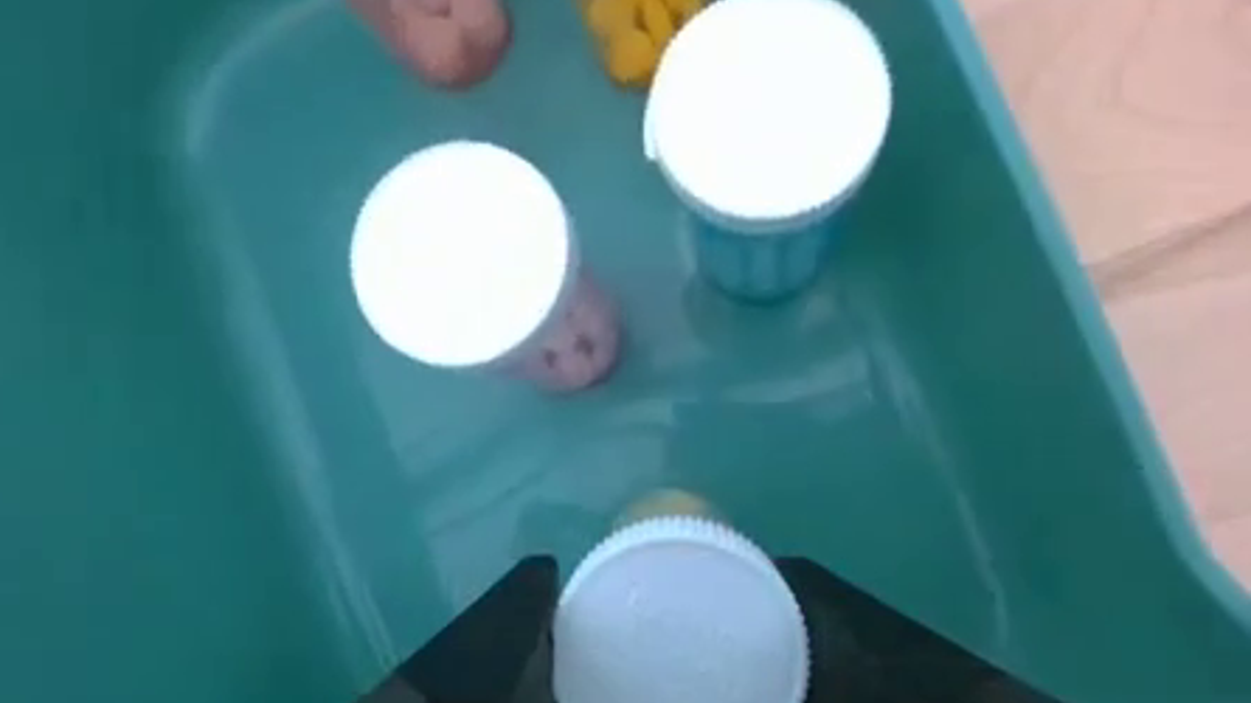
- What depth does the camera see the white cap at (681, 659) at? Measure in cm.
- about 9.1 cm
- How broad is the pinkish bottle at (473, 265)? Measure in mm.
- about 25 mm
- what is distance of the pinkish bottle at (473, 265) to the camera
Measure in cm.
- about 10.3 cm
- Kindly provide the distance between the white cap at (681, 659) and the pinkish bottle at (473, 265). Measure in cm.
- about 4.9 cm
